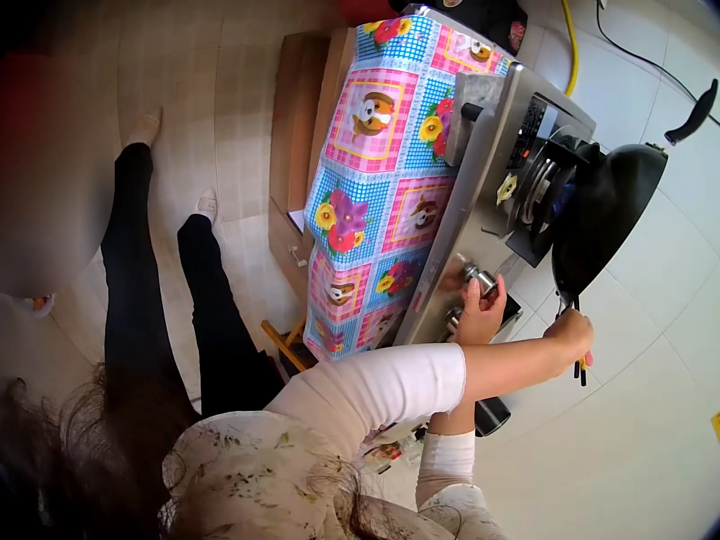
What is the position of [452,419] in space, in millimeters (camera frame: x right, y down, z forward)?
(132, 216, 344)

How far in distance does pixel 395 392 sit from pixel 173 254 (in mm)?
943

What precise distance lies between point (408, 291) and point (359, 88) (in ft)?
1.376

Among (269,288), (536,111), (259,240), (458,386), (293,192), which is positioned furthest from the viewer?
(269,288)

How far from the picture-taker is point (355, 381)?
0.205 metres

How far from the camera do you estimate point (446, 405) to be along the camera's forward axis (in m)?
0.212

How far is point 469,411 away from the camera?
350 mm

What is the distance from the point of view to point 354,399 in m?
0.199

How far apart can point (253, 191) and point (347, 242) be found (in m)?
0.646

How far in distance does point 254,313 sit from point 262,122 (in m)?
0.878

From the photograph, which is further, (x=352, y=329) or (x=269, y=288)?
(x=269, y=288)

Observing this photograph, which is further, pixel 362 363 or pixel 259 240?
pixel 259 240

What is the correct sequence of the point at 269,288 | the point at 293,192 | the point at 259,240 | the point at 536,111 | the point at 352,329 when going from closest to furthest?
the point at 536,111, the point at 352,329, the point at 293,192, the point at 259,240, the point at 269,288

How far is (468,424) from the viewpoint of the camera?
344 millimetres

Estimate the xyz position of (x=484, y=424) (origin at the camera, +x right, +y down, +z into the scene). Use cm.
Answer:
(43.7, 54.9, 80.4)

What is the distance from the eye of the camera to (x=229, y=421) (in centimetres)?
16.2

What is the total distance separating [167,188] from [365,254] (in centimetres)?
69.6

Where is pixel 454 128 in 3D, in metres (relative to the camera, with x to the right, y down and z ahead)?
(0.130, -0.198, 0.337)

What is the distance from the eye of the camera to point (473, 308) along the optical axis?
38.5cm

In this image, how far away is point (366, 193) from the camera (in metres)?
0.356

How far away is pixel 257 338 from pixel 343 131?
1288mm

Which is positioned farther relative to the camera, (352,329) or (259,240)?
(259,240)

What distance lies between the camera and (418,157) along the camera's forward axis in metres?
0.358
